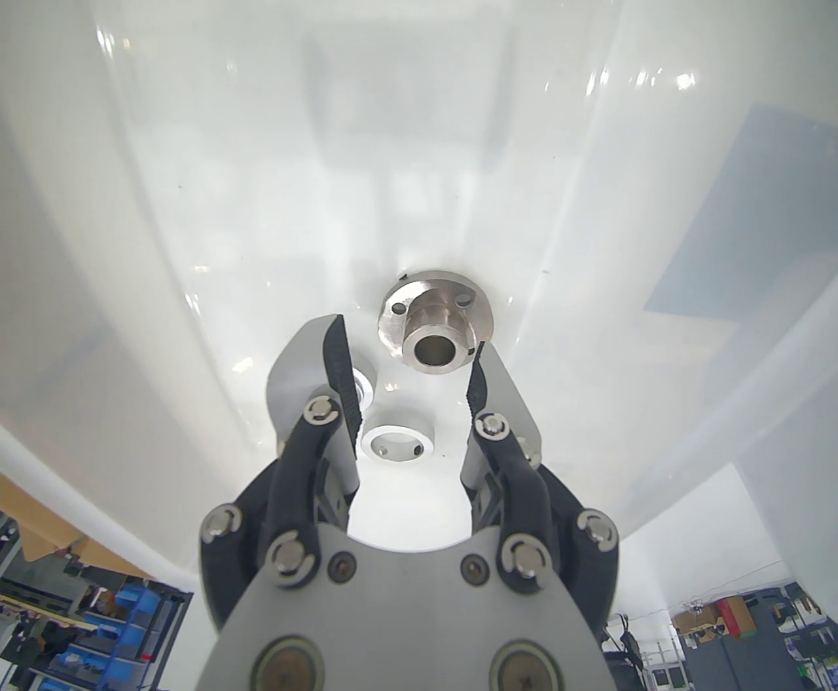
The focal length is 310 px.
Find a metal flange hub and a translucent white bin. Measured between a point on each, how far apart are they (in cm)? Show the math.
Metal flange hub: pixel (433, 324), depth ~ 13.0 cm
Translucent white bin: pixel (198, 163), depth ~ 11.8 cm
Offset in the image plane ~ 11.2 cm
Depth offset = 13.0 - 11.8 = 1.2 cm
Distance = sqrt(offset in the image plane**2 + depth offset**2) = sqrt(11.2**2 + 1.2**2) = 11.3 cm
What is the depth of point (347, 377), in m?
0.11
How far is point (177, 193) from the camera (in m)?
0.13
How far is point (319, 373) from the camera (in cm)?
10.0
